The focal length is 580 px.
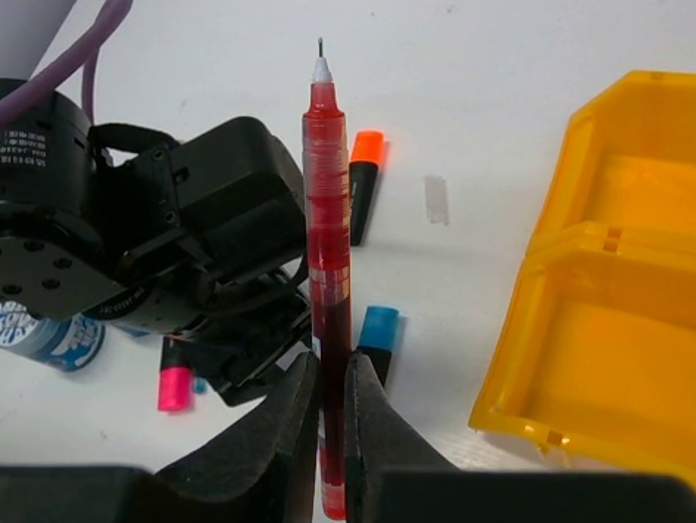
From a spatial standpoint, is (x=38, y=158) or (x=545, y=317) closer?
(x=38, y=158)

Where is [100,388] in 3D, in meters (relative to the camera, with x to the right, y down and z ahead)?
(-0.221, 0.113, 0.512)

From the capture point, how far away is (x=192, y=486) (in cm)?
6.6

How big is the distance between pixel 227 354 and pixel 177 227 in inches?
5.21

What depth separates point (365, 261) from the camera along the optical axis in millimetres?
468

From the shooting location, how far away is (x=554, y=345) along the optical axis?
381 millimetres

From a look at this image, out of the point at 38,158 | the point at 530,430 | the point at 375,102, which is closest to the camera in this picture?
the point at 38,158

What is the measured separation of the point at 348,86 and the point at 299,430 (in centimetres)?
50.8

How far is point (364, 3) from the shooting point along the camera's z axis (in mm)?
606

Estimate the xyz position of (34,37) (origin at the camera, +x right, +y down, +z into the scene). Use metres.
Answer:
(-0.451, -0.321, 0.847)

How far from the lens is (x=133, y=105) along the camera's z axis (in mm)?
677

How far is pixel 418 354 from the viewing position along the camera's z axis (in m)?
0.417

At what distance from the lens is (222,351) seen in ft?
1.155

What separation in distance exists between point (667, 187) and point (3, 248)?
0.399 m

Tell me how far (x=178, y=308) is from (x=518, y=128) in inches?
12.49

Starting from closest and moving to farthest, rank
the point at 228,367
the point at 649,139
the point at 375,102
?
the point at 228,367 → the point at 649,139 → the point at 375,102

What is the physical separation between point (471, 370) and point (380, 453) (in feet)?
1.081

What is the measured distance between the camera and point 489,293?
41.7 centimetres

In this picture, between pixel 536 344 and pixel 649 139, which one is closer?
pixel 536 344

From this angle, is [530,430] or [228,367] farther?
[228,367]

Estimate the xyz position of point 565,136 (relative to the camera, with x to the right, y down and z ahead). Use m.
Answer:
(0.155, -0.089, 0.413)

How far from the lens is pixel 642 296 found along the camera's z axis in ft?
1.128

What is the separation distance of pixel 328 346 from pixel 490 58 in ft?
1.462
